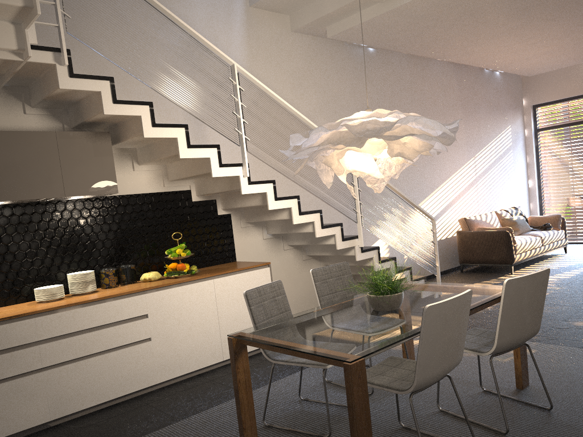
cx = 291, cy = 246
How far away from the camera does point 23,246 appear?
4.17m

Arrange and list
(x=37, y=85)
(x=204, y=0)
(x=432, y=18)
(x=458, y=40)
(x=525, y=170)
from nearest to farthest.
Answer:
1. (x=37, y=85)
2. (x=204, y=0)
3. (x=432, y=18)
4. (x=458, y=40)
5. (x=525, y=170)

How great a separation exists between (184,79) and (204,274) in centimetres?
174

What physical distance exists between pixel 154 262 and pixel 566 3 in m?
5.55

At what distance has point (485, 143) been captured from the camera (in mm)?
9408

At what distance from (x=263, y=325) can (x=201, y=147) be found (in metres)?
1.82

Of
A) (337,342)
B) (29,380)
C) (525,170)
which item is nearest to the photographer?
(337,342)

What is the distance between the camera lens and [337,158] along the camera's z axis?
2.97m

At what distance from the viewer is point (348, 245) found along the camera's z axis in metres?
5.52

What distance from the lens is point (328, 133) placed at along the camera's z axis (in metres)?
3.19

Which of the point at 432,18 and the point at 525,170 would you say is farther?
the point at 525,170

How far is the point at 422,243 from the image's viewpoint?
6.36 m

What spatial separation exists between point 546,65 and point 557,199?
2786 millimetres

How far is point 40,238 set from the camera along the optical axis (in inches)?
168

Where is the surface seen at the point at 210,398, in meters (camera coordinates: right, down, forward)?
(-0.64, 1.21, 4.00)

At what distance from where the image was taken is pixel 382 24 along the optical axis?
5.91 meters

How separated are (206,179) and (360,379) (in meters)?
3.22

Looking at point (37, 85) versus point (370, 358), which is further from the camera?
point (37, 85)

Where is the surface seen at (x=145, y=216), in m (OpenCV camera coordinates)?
(-1.42, -0.29, 4.89)

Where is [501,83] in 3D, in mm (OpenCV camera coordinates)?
(4091, -3167, 9831)

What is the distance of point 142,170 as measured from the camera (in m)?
4.89

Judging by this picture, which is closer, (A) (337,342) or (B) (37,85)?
(A) (337,342)

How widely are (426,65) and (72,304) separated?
667cm
